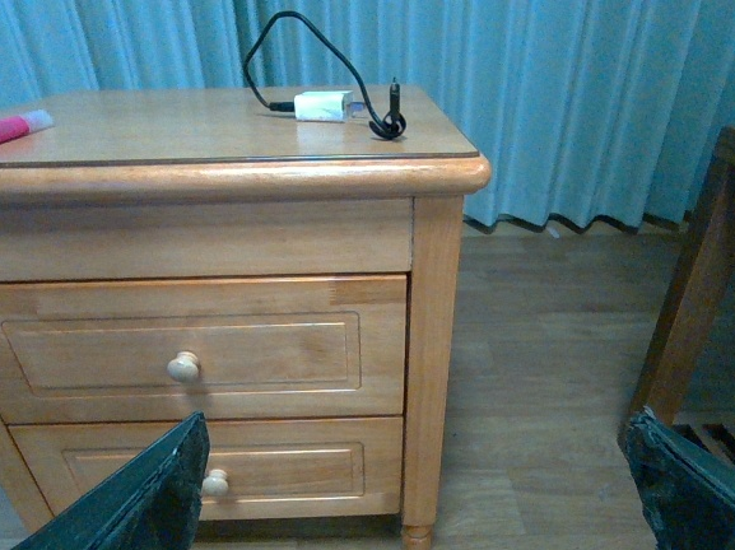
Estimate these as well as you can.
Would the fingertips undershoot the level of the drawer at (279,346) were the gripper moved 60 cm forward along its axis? No
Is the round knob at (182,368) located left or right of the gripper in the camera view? Left
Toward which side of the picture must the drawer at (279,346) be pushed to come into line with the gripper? Right
